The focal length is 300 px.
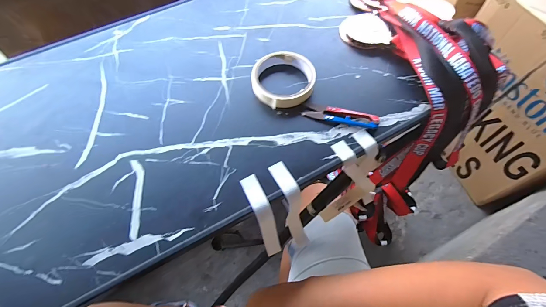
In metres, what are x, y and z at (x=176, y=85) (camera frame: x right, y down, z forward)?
(-0.142, -0.100, 0.429)

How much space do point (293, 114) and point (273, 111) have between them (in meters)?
0.027

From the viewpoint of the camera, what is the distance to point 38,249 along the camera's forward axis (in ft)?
1.073

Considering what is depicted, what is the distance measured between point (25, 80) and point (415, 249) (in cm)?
113.3

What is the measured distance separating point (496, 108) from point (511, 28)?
9.25 inches

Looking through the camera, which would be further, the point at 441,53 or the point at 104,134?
the point at 441,53

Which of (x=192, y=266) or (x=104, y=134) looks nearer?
(x=104, y=134)

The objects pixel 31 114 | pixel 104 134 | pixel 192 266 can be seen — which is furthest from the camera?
pixel 192 266

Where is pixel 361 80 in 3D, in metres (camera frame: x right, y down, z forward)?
(0.130, -0.108, 0.436)

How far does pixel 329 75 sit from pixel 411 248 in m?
0.840

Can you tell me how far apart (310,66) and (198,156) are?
0.201m

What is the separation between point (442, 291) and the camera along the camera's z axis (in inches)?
12.25

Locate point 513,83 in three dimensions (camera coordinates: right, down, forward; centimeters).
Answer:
(68.8, -20.1, 85.2)

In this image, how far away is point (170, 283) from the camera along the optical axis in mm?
1019

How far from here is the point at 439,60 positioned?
1.382 ft

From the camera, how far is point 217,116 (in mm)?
404

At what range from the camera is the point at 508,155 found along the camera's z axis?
3.090 ft

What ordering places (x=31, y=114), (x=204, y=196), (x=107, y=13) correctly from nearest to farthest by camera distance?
(x=204, y=196) → (x=31, y=114) → (x=107, y=13)

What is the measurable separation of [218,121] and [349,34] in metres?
0.255

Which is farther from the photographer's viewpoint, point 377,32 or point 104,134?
point 377,32

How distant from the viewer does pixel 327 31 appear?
1.580 feet

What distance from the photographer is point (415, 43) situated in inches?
17.26

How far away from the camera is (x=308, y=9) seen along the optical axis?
1.666 ft
